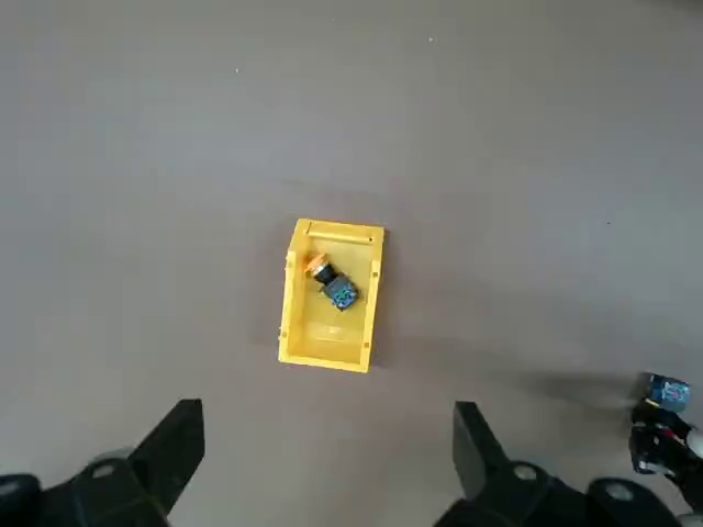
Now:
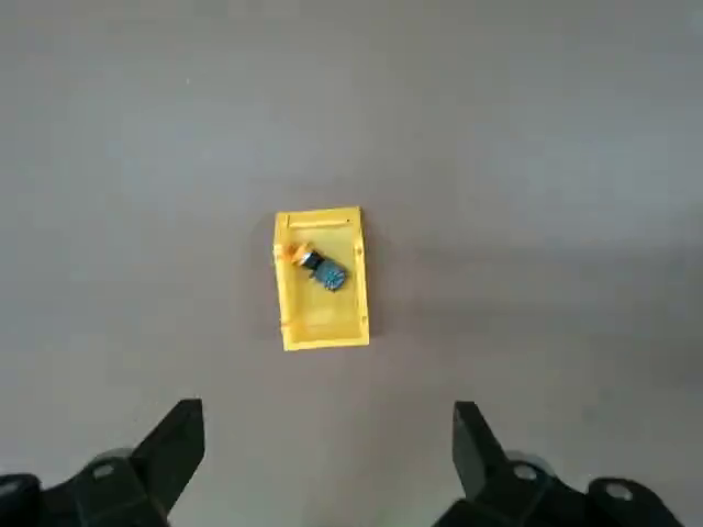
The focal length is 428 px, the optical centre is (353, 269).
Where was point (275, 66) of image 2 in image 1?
[323, 70]
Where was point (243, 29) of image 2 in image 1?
[298, 28]
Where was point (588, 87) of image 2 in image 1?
[647, 144]
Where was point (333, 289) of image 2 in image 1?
[341, 307]
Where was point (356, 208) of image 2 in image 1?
[381, 227]
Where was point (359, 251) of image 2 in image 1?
[375, 274]
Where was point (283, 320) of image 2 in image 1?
[283, 330]
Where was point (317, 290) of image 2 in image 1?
[325, 306]
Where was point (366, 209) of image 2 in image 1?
[391, 230]
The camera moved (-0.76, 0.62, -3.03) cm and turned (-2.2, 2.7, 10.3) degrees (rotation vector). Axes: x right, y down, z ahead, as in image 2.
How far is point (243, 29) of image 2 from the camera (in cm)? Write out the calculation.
Same point in image 1: (298, 28)
Lens distortion: small
Without the rotation = (298, 28) rotated by (2.2, -2.7, -10.3) degrees = (231, 20)
Parallax in x = 231 - 243 = -12 px
Pixels from centre = 231 - 353 = -122 px
Depth = (focal length * move right - pixels from centre * move ahead) / parallax = (428 * (-0.76) - (-122) * (-3.03)) / (-12) = (-325.28 - 369.66) / (-12) = -694.94 / (-12) = 57.9 cm
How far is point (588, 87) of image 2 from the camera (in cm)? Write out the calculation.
Same point in image 1: (647, 144)
Lens distortion: small
Without the rotation = (647, 144) rotated by (2.2, -2.7, -10.3) degrees = (594, 82)
Parallax in x = 594 - 588 = 6 px, too small to triangulate
Estimated depth ≈ 59.0 cm
